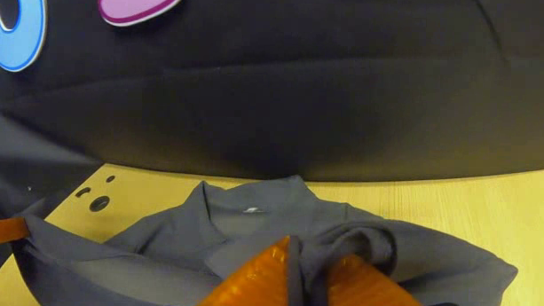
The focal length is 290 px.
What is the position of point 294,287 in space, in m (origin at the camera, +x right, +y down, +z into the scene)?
(0.007, 0.059, 0.098)

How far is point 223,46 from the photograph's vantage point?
0.777 feet

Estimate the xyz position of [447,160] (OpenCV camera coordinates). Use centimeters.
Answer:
(22.7, 1.7, 32.2)

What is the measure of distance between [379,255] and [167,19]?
261 mm

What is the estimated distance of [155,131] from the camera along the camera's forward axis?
0.394 m

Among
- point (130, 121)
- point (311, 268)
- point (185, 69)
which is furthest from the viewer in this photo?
point (130, 121)

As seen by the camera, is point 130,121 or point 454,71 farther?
point 130,121

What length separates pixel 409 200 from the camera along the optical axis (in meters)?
0.359

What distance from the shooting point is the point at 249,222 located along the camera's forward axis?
1.280 ft

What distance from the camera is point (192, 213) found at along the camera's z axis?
1.383ft

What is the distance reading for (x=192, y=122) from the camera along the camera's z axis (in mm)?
352

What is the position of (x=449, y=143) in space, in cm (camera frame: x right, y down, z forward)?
(20.9, -0.7, 29.2)

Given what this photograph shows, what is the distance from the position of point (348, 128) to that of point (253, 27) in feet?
0.521

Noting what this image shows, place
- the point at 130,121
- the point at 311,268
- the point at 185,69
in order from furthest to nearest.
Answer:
1. the point at 130,121
2. the point at 185,69
3. the point at 311,268

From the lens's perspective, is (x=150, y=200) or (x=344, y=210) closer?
(x=344, y=210)

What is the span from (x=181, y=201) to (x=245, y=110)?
25.8 centimetres

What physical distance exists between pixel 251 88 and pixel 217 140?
12.6 cm

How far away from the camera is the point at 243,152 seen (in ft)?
1.280

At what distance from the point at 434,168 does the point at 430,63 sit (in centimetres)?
19.7

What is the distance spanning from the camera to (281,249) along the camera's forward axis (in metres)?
0.135

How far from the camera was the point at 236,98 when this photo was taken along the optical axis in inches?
11.57

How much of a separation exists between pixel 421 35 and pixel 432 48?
0.017 meters

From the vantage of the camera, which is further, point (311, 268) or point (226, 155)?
point (226, 155)
